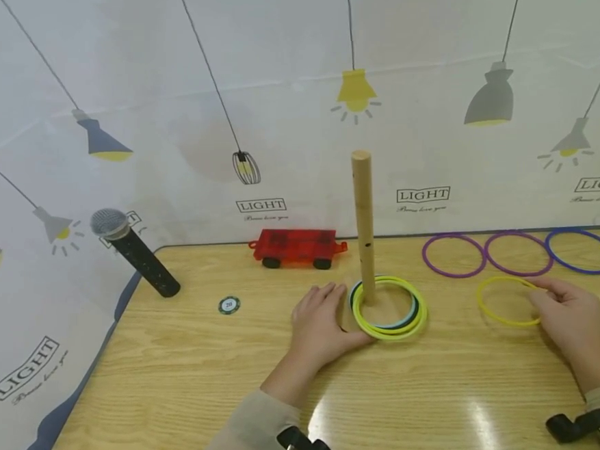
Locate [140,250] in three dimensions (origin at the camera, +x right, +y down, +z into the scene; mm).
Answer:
(-265, 48, 587)

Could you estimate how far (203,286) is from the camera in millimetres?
666

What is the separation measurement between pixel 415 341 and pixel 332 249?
228 mm

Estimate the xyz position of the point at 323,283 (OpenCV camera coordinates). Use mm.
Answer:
(43, 117, 617)

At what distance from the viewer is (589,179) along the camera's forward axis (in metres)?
0.532

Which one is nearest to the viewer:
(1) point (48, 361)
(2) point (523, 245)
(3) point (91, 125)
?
(1) point (48, 361)

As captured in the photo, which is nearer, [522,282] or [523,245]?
[522,282]

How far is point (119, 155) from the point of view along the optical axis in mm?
574

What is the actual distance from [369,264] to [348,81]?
0.903 ft

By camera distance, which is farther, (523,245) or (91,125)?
(523,245)

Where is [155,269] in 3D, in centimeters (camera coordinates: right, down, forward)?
(-25.3, 8.9, 61.7)

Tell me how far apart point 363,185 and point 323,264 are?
30.4cm

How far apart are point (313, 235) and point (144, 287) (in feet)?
1.140

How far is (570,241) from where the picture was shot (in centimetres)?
58.5

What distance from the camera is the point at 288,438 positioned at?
0.400m

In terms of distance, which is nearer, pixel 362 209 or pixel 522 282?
pixel 362 209

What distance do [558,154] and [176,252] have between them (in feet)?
2.385

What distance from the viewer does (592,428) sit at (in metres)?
0.363

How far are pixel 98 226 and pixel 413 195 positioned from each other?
0.500 meters

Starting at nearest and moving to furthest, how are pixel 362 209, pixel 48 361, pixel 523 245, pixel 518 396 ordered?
1. pixel 362 209
2. pixel 518 396
3. pixel 48 361
4. pixel 523 245

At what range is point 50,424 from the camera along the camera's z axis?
1.641ft

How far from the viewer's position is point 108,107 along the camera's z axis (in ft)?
1.688

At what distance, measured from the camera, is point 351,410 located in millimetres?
456
